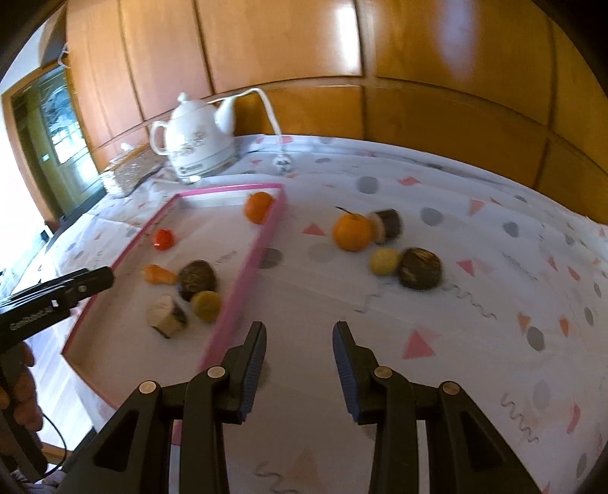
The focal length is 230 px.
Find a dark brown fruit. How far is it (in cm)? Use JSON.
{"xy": [418, 271], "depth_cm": 19.0}
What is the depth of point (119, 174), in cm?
46.0
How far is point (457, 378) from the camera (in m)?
0.134
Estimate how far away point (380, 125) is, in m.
0.376
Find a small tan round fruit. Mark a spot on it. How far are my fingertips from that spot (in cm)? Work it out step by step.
Where the fingertips would meet: pixel (300, 328), depth ≈ 12.9 cm
Small tan round fruit: pixel (385, 259), depth ≈ 20.6 cm
Forward = object depth − fingertip depth = 20.6 − 12.9 = 7.7 cm
Right of the fingertips ≈ 7.9 cm
Down from the fingertips ≈ -4.0 cm
Straight-line distance = √(forward² + right² + down²) = √(7.7² + 7.9² + (-4.0)²) = 11.7 cm
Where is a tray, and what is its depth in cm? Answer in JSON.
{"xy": [113, 349], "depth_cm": 17.5}
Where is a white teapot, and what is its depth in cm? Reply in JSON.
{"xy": [199, 139], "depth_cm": 37.9}
